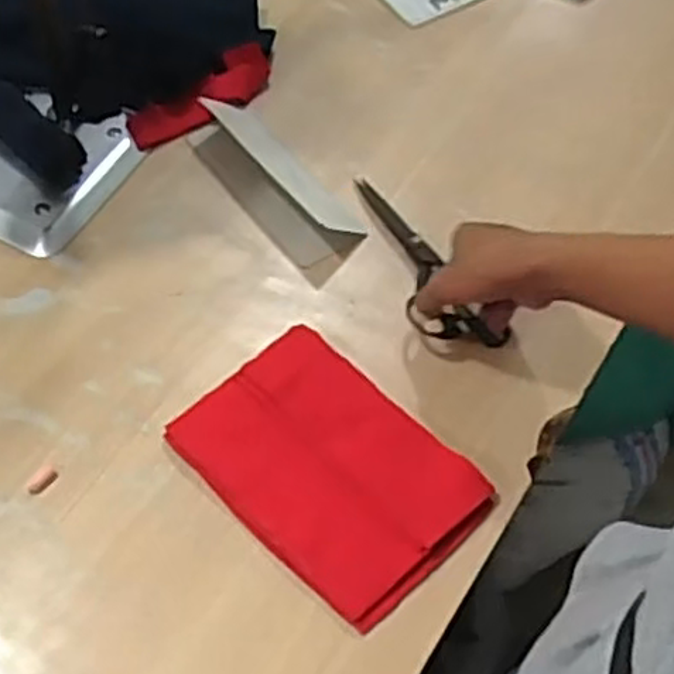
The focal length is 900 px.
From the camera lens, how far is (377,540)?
0.675m

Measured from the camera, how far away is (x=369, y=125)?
94.4cm

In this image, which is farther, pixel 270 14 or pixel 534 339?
pixel 270 14

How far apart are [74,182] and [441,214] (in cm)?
35.9

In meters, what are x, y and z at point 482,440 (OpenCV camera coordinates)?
(0.112, 0.082, 0.737)

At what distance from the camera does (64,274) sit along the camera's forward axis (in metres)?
0.807

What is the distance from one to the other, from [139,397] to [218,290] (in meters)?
0.130

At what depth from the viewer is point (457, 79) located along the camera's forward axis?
98.9 centimetres

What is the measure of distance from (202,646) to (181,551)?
0.239ft

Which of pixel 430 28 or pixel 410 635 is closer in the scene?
pixel 410 635

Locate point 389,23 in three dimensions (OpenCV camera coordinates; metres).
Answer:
(0.053, -0.349, 1.045)

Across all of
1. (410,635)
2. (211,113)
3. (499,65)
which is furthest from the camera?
(499,65)

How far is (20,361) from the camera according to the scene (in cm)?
74.4

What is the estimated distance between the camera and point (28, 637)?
0.617 m

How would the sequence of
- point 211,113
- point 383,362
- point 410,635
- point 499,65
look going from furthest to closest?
1. point 499,65
2. point 211,113
3. point 383,362
4. point 410,635

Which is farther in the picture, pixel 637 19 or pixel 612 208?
pixel 637 19

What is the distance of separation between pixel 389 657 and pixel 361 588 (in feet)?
0.167

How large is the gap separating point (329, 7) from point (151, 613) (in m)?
0.711

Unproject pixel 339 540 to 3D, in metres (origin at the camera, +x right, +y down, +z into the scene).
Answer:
(0.001, 0.152, 0.675)

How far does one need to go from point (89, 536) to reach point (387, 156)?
0.477 m

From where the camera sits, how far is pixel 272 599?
65.5cm

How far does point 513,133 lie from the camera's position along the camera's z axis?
0.954 meters

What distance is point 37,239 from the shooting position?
0.828 m
